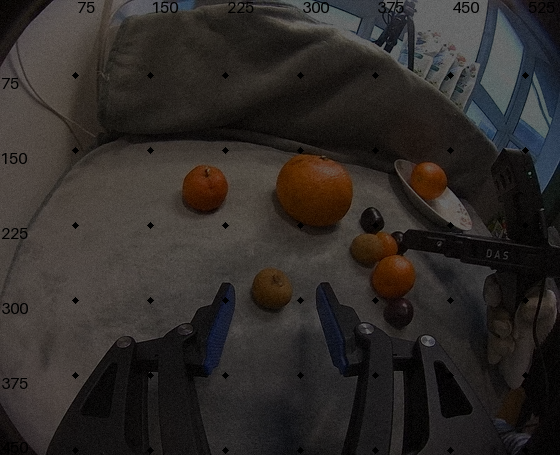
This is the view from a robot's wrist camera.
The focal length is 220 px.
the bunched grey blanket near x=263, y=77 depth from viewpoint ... 21.1 cm.
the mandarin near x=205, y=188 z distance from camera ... 16.9 cm.
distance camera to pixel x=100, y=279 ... 11.1 cm.
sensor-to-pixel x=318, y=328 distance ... 13.2 cm.
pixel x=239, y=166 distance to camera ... 23.5 cm.
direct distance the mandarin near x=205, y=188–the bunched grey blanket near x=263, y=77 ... 16.3 cm.
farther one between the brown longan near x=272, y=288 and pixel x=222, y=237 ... Pixel x=222, y=237.
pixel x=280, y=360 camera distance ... 11.2 cm.
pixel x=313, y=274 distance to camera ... 16.3 cm.
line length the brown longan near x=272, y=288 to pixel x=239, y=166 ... 15.8 cm.
